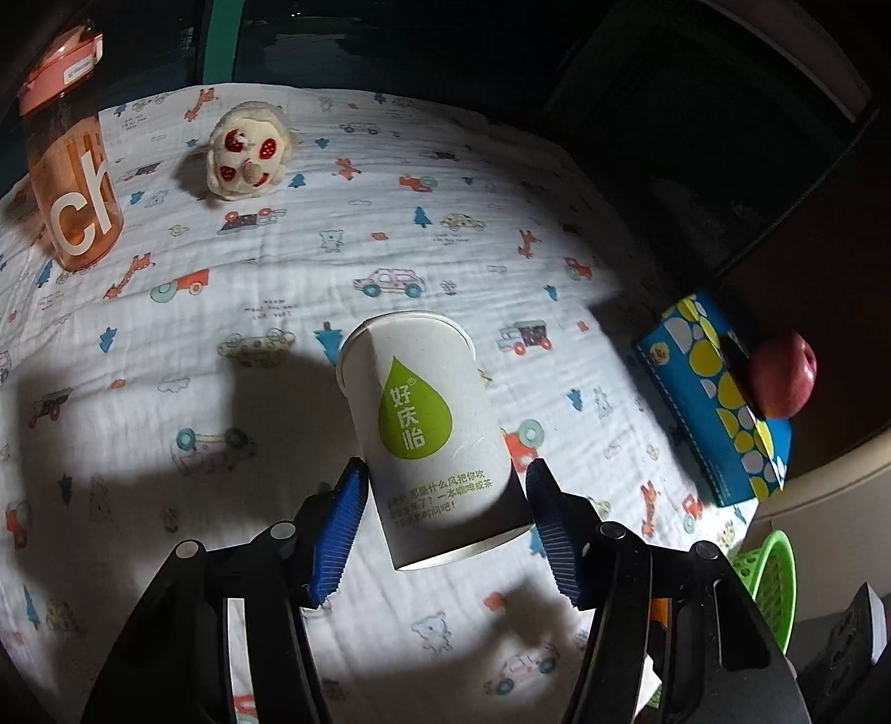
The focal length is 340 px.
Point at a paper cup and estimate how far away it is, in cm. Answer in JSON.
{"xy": [450, 499], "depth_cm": 9.8}
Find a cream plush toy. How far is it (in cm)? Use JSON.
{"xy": [249, 149], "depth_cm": 18.9}
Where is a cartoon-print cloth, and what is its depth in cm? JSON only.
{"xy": [171, 400], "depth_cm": 15.6}
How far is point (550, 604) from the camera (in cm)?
18.1
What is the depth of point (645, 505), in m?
0.241
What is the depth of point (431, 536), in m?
0.094
